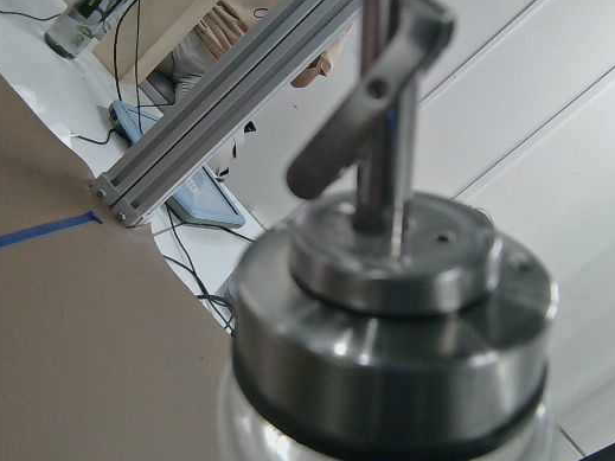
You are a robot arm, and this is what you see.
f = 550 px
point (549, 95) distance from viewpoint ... 230cm.
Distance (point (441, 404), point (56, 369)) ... 34cm.
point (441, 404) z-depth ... 15cm.
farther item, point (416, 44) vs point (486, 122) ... Point (486, 122).
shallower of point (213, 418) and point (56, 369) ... Point (56, 369).
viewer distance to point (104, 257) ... 54cm.
